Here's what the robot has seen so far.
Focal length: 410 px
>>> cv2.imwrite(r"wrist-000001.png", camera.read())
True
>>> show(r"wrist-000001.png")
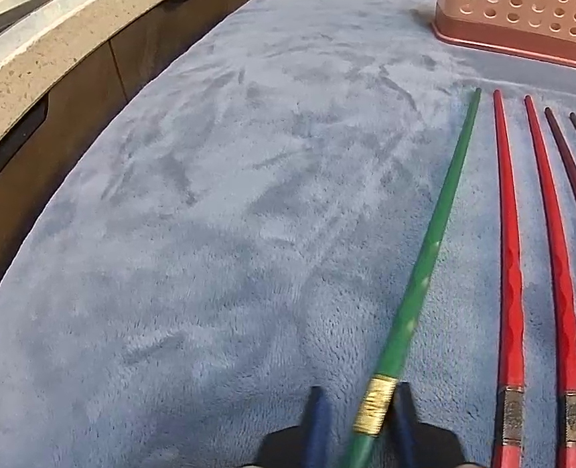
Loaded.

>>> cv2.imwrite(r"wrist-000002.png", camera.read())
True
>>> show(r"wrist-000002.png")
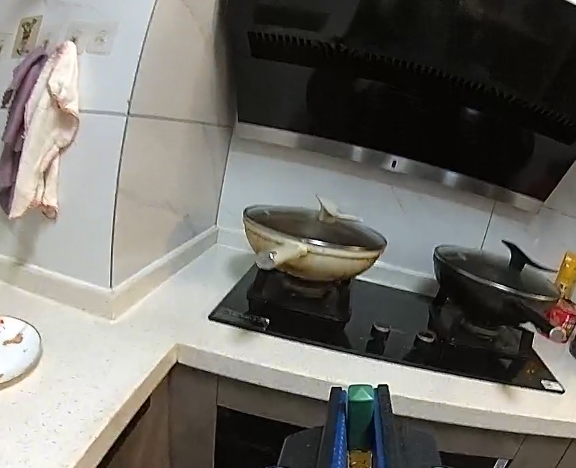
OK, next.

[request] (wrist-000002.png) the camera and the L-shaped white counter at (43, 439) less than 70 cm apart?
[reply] yep
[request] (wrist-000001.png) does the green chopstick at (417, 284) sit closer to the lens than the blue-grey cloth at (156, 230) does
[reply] yep
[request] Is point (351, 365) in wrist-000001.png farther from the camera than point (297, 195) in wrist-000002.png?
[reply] nope
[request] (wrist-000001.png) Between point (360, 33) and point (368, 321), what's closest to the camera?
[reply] point (368, 321)
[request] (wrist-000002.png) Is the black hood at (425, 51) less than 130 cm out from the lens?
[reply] yep
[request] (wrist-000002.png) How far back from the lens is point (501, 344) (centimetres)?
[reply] 84.2
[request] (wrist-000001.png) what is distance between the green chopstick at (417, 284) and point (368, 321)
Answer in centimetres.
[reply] 2.4
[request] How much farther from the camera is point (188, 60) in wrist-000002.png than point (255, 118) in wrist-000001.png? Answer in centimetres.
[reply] 54.5
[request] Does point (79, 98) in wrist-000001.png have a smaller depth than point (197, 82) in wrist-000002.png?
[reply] yep
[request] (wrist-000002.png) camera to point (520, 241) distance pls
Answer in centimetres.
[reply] 110.4
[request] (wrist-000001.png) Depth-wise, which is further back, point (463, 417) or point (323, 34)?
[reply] point (323, 34)
